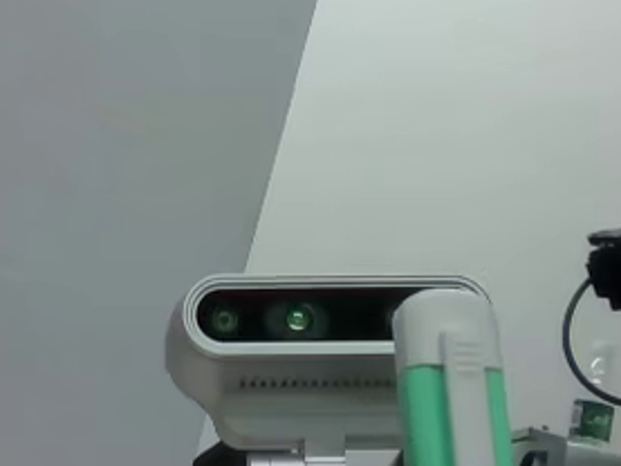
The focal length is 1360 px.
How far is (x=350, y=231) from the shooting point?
2822mm

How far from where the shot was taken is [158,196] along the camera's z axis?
79.4cm

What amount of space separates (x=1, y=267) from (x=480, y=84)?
229.2 centimetres

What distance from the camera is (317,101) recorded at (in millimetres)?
2869

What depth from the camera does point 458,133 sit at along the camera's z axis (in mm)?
2930

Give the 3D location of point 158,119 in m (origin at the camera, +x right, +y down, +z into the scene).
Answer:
(-0.090, -0.067, 0.803)

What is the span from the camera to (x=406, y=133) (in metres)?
2.90

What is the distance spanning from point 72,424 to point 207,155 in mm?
176

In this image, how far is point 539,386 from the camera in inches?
111.62

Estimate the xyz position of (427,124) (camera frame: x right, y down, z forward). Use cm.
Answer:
(24.3, -23.0, 291.7)

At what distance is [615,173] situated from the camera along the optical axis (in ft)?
9.85

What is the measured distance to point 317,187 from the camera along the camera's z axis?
282.4cm

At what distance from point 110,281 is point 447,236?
2128 millimetres

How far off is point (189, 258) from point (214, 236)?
0.02m

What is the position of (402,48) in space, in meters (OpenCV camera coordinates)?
(0.194, -0.395, 2.948)

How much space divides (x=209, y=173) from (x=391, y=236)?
6.728 feet

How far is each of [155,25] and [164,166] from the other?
0.289ft

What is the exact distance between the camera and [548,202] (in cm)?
293.9
